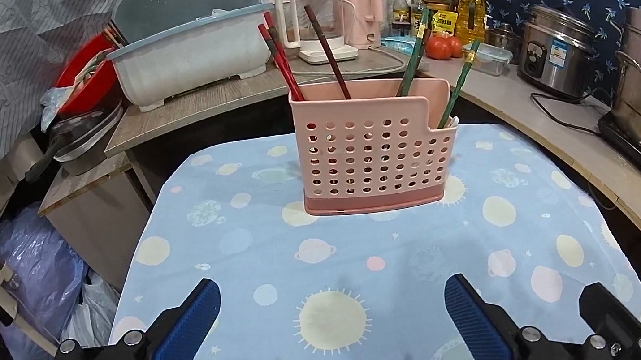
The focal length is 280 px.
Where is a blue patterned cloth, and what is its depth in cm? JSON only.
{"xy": [335, 357], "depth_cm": 20.9}
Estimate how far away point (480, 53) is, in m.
0.630
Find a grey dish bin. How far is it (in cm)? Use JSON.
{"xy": [171, 2], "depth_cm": 53.9}
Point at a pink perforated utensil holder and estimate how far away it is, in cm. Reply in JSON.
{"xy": [373, 152], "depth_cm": 28.7}
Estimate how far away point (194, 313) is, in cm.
8.0
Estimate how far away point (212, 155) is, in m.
0.472
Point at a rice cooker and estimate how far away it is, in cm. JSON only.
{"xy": [542, 61], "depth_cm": 53.1}
